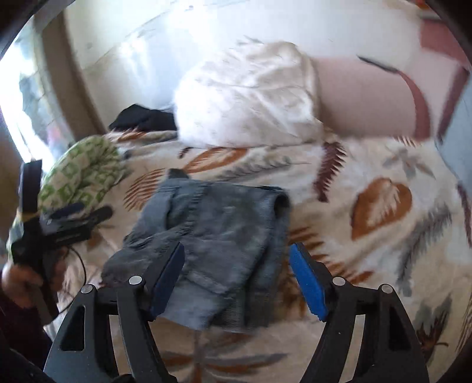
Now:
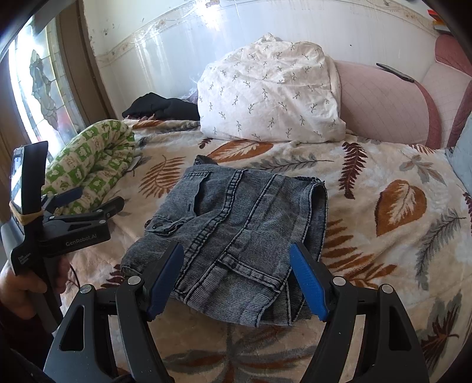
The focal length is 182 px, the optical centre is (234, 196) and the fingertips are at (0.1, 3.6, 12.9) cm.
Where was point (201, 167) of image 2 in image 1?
[171, 182]
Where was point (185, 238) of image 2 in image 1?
[152, 250]
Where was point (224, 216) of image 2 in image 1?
[187, 229]
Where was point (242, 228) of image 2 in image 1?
[202, 239]
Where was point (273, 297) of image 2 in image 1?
[226, 303]
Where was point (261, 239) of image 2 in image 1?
[219, 250]
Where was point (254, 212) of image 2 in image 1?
[215, 224]
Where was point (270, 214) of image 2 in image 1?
[231, 226]
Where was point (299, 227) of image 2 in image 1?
[258, 238]
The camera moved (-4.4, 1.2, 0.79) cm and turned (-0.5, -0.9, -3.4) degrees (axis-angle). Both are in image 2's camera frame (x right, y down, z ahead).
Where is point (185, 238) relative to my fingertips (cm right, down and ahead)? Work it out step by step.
In image 1: (152, 250)
Lens distortion: too large to triangulate
Estimated depth ≈ 17.7 cm
Right of the camera ≈ -5.0 cm
Down from the camera ≈ 4.3 cm
Offset = (right, down, depth) - fingertips = (-5.0, 4.3, 17.7) - (0.1, 3.6, 12.9) = (-5.1, 0.7, 4.8) cm
Between the fingers? no
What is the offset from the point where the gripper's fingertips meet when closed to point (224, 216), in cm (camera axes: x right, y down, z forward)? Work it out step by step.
In image 1: (187, 229)
Lens distortion: small
Without the rotation = (187, 229) rotated by (0.5, 0.9, 3.4) degrees = (188, 224)
Parallax in x = 188 - 224 = -36 px
Pixels from centre = 188 - 234 = -46 px
Depth = (focal length · move right - pixels from centre · move ahead) / parallax = (182 · (-4.4) - (-46) · 0.79) / (-36) = (-800.8 - (-36.34)) / (-36) = -764.46 / (-36) = 21.2 cm
Right of the camera = (x - centre x) · depth / focal length = (224 - 234) · 21.2 / 182 = -1.2 cm
Down from the camera = (y - centre y) · depth / focal length = (216 - 196) · 21.2 / 182 = 2.3 cm
Offset = (right, down, depth) - fingertips = (-1.2, 2.3, 21.2) - (0.1, 3.6, 12.9) = (-1.3, -1.3, 8.3) cm
Between the fingers? no
